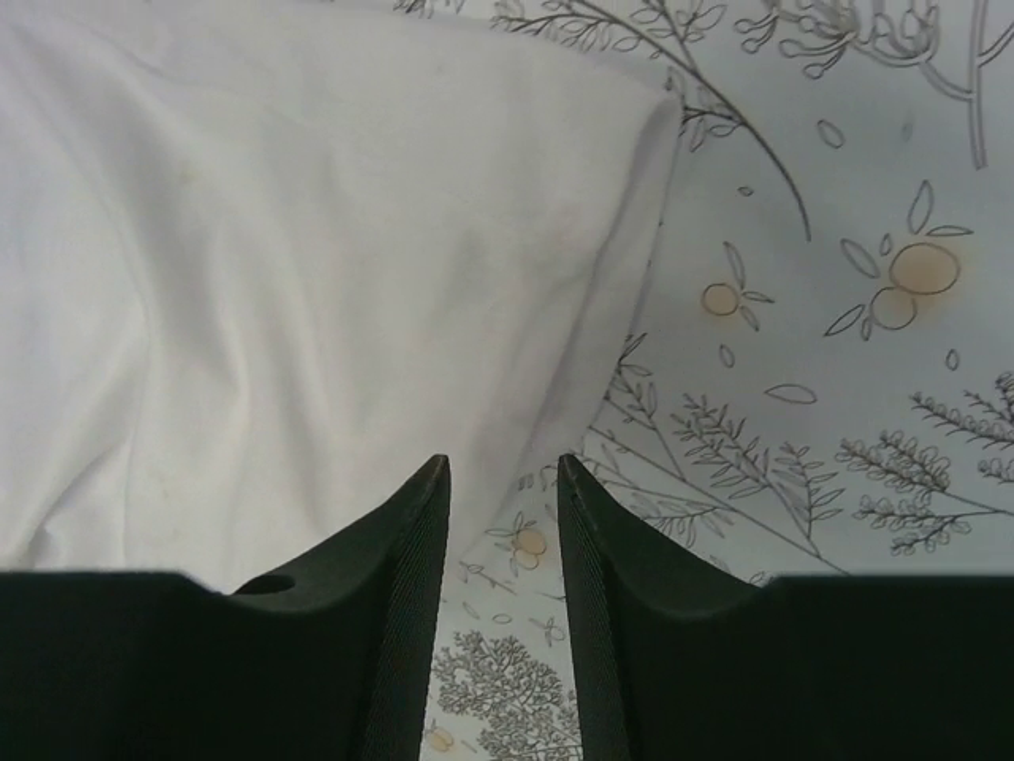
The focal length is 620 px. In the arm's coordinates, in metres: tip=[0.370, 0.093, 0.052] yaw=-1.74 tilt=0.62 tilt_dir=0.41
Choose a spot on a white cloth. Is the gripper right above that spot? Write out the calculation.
White cloth: at (325, 244)
Spot straight below the gripper: (549, 412)
Offset right in the picture ≈ -0.073 m
Offset up in the picture ≈ 0.044 m
Picture right, in the arm's axes = (cos(yaw), sin(yaw)) = (cos(-1.74), sin(-1.74)) = (-0.168, -0.986)
Picture up, in the arm's axes = (-sin(yaw), cos(yaw)) = (0.986, -0.168)
Move = offset right · picture right + offset up · picture up = -0.073 · (-0.168, -0.986) + 0.044 · (0.986, -0.168) = (0.056, 0.065) m
New position = tip + move = (0.370, 0.093) + (0.056, 0.065) = (0.426, 0.158) m
Distance to move = √(0.056² + 0.065²) = 0.086 m
Lined up (within 0.02 m)? 0.086 ≥ 0.02, so no
